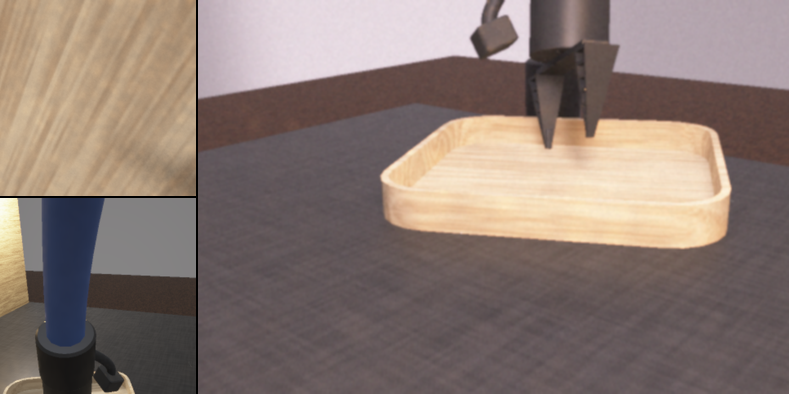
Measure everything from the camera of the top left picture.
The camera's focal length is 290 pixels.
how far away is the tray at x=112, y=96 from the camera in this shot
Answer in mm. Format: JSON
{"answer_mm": 111}
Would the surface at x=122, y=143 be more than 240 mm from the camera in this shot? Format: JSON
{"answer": false}
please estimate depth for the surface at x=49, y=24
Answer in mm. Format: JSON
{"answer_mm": 112}
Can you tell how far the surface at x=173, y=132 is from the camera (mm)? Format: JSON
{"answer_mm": 106}
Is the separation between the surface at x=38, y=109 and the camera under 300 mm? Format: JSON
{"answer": true}
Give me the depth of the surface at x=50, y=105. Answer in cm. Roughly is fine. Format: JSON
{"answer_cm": 12}
